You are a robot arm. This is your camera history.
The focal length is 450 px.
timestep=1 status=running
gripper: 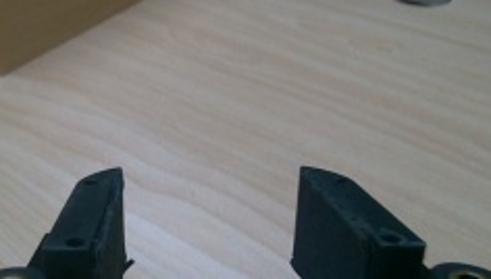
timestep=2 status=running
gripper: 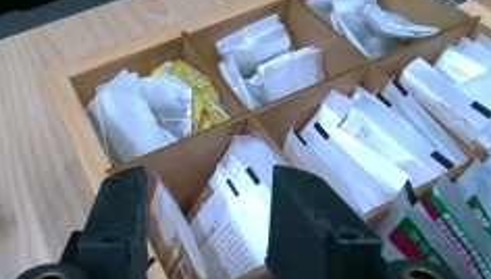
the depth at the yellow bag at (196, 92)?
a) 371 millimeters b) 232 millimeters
b) 232 millimeters
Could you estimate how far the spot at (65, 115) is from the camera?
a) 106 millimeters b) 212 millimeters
b) 212 millimeters
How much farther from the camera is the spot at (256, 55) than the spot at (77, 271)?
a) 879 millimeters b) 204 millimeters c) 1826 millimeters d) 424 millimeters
b) 204 millimeters
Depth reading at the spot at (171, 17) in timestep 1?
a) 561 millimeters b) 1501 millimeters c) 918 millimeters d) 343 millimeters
d) 343 millimeters
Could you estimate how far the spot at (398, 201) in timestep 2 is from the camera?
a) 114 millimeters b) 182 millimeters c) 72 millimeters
b) 182 millimeters
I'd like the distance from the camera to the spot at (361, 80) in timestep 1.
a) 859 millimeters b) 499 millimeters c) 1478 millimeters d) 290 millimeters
d) 290 millimeters
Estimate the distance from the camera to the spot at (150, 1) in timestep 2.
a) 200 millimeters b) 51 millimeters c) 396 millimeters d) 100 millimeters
c) 396 millimeters
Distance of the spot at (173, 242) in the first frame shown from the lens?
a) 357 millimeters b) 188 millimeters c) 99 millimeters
b) 188 millimeters
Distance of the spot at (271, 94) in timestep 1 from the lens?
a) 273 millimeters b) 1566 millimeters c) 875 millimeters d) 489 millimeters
a) 273 millimeters
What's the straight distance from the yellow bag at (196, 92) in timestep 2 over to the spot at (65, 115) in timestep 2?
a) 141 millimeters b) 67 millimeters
b) 67 millimeters
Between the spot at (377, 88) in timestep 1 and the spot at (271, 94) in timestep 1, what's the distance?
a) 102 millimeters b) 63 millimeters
b) 63 millimeters
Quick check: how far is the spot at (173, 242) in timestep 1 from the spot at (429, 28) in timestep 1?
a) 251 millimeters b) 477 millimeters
a) 251 millimeters
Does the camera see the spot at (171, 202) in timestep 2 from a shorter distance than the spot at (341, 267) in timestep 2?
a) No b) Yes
a) No
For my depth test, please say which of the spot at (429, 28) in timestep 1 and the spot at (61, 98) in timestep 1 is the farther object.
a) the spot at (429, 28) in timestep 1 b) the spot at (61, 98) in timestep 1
a) the spot at (429, 28) in timestep 1
